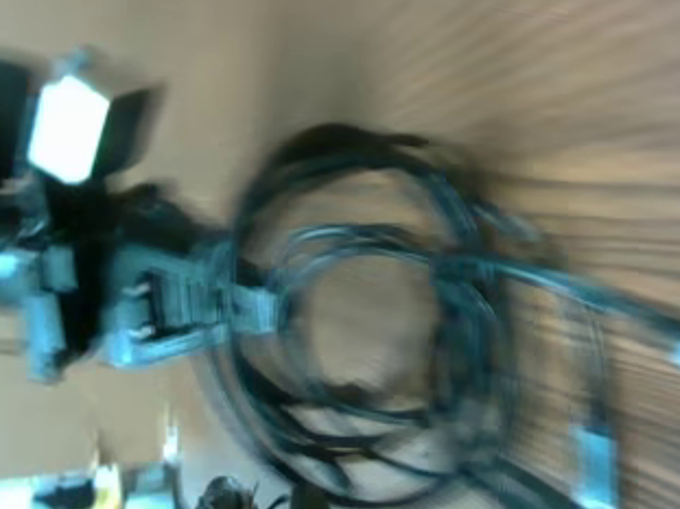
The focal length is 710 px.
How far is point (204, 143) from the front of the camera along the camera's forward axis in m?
0.625

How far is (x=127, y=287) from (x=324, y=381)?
15.1cm

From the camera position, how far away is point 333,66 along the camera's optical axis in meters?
0.356

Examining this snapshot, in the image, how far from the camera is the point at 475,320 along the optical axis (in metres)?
0.260

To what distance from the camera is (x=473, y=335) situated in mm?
263

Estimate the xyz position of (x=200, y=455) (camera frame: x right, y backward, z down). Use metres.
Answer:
(-0.161, -0.800, 0.230)

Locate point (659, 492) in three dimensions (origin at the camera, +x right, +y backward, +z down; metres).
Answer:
(0.085, -0.195, 0.063)

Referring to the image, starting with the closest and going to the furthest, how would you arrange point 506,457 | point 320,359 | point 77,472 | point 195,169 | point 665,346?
point 665,346 < point 506,457 < point 320,359 < point 195,169 < point 77,472

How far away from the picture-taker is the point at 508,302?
0.246 m

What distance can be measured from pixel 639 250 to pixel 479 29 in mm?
97

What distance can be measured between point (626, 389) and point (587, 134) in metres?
0.072

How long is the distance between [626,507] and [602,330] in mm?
50

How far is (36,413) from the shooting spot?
92.7 centimetres

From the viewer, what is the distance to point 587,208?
0.684ft

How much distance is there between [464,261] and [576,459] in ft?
0.254

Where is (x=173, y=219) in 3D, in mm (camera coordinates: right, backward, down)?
(-75, -315, -16)

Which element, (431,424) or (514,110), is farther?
(431,424)

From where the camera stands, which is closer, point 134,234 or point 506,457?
point 506,457

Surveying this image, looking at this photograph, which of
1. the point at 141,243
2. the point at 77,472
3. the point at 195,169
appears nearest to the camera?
the point at 141,243

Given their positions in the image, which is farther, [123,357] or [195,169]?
[195,169]

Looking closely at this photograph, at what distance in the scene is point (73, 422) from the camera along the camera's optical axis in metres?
0.951

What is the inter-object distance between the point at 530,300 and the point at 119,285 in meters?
0.166

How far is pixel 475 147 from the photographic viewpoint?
0.833 ft
